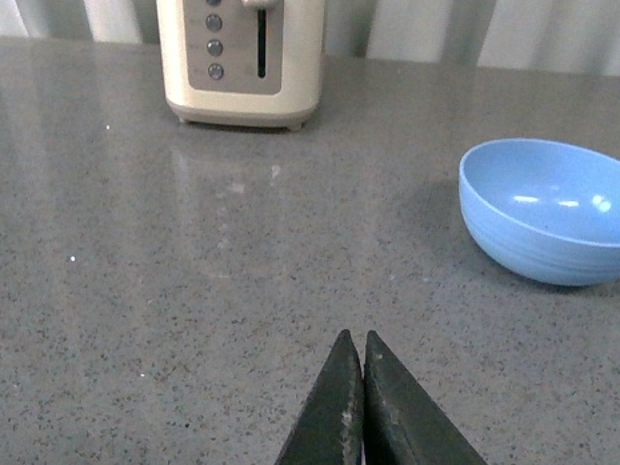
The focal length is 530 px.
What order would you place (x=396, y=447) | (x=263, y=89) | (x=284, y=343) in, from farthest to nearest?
(x=263, y=89), (x=284, y=343), (x=396, y=447)

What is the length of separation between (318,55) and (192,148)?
0.466 ft

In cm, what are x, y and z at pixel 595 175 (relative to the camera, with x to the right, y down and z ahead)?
(20.5, -4.1, 38.4)

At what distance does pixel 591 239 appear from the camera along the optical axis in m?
0.37

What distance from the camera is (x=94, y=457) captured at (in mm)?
229

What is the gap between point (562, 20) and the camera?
0.72 meters

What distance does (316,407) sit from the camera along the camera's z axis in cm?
7.7

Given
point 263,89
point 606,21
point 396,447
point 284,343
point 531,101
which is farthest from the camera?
point 606,21

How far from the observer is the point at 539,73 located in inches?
28.71

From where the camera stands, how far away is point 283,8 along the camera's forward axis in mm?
440

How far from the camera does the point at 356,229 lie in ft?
1.27

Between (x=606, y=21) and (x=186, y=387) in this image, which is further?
(x=606, y=21)

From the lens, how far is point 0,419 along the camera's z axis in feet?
0.80

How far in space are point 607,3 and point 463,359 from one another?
25.16 inches

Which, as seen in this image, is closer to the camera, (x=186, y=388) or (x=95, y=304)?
(x=186, y=388)

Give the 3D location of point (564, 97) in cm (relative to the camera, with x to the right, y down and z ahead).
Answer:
(31.4, -16.6, 65.9)

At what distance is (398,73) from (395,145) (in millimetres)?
228

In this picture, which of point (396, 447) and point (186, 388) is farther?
point (186, 388)

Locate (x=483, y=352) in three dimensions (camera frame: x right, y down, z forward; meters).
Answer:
(0.096, 0.066, 0.294)

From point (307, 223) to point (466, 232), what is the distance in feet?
0.38

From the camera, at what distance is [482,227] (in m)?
0.33

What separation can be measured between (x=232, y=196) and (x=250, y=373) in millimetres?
180

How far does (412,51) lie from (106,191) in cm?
49.2
